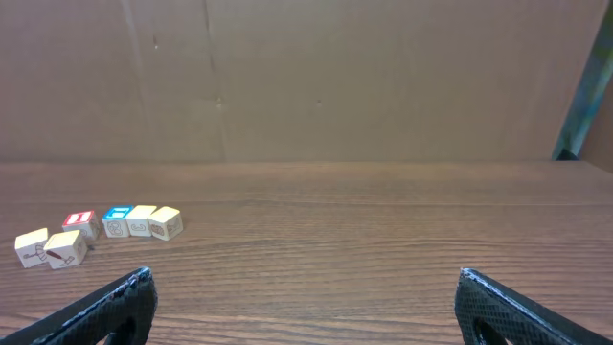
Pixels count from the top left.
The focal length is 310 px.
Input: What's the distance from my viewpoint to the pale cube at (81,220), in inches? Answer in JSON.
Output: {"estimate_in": 16}
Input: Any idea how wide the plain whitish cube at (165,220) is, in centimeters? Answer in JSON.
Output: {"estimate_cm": 4}
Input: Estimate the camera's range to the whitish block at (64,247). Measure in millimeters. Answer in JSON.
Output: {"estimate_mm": 358}
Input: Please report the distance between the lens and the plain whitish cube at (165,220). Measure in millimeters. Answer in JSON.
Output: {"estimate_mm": 402}
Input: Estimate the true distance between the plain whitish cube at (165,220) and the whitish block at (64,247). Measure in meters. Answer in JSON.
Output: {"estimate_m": 0.11}
